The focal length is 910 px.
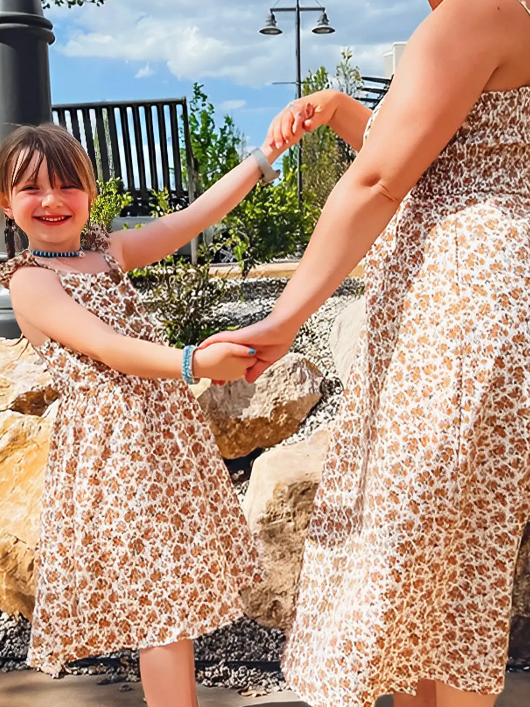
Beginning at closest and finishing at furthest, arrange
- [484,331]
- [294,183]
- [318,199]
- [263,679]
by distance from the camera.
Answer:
[484,331] < [263,679] < [294,183] < [318,199]

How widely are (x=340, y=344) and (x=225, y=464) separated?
962 millimetres

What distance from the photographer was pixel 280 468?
306 cm

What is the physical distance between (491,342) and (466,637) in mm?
682

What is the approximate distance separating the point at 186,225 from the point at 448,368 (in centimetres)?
91

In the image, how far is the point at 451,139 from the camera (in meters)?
1.87

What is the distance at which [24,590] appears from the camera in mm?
3087

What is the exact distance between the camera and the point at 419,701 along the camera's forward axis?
234cm

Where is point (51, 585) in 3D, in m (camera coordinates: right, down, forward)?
(-0.50, 0.54, 2.17)

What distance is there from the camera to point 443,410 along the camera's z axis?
1.83m

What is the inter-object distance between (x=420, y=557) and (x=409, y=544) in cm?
5

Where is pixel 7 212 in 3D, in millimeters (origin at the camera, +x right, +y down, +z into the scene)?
(-632, -347, 2233)

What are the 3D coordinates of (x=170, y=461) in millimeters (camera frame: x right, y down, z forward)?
(-221, 251, 2143)

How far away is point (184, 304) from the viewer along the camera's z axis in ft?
13.7

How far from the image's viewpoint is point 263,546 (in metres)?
3.01

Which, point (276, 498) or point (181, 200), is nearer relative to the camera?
point (276, 498)

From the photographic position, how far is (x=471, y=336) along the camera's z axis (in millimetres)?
1809

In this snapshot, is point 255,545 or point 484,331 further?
point 255,545

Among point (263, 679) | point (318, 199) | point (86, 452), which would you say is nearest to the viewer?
point (86, 452)

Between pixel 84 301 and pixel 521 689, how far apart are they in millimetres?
1760

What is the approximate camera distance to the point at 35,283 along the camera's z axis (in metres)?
2.09

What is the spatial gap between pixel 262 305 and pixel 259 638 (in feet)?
7.60
